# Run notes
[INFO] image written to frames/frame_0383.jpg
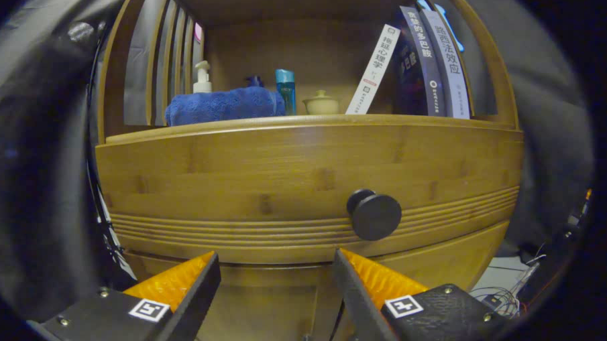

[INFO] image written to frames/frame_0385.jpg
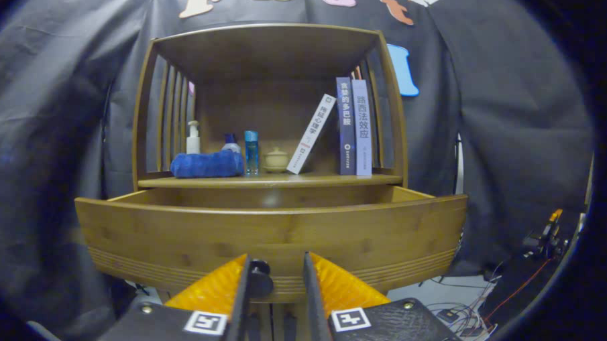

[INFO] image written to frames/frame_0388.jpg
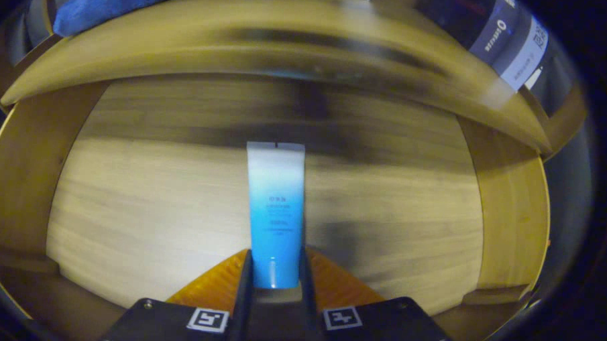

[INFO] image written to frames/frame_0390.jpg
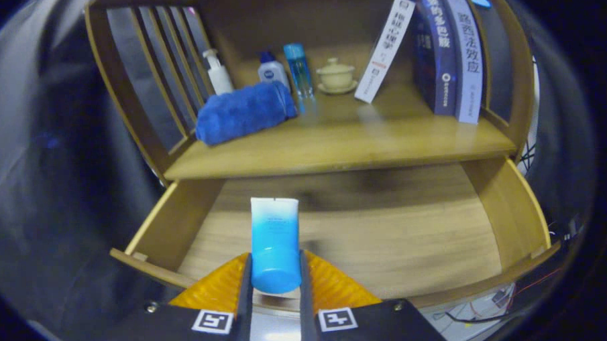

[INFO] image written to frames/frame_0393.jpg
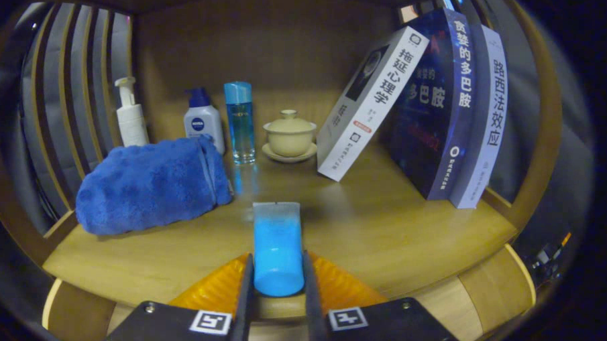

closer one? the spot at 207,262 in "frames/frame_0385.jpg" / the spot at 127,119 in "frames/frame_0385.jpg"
The spot at 207,262 in "frames/frame_0385.jpg".
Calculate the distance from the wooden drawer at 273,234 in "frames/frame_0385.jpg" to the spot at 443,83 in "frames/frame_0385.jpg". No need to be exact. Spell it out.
One hundred seventeen centimetres.
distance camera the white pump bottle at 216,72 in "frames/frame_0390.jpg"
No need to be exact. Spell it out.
Forty-two centimetres.
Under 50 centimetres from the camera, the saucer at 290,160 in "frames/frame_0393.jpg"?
Yep.
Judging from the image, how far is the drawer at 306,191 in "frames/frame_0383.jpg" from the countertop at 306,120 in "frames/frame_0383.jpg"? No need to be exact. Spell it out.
Seven centimetres.
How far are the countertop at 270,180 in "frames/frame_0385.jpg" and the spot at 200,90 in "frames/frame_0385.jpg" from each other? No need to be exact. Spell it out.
Fifty-six centimetres.
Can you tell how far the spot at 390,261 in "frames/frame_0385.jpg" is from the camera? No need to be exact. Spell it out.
Seventeen centimetres.
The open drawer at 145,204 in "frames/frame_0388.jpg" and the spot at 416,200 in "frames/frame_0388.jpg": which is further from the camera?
The spot at 416,200 in "frames/frame_0388.jpg".
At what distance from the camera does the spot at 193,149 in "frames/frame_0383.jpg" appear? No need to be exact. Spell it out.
Sixteen centimetres.
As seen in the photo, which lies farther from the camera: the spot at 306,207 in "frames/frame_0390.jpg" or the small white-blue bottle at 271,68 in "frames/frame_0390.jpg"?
The small white-blue bottle at 271,68 in "frames/frame_0390.jpg".
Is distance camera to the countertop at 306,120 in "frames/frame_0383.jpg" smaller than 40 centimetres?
Yep.
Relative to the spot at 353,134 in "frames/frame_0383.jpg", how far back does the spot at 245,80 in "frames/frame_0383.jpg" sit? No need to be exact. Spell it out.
Thirty-three centimetres.
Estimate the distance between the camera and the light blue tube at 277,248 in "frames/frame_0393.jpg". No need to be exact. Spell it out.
Thirteen centimetres.
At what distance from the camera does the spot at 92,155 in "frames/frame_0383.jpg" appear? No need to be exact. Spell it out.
Forty-one centimetres.
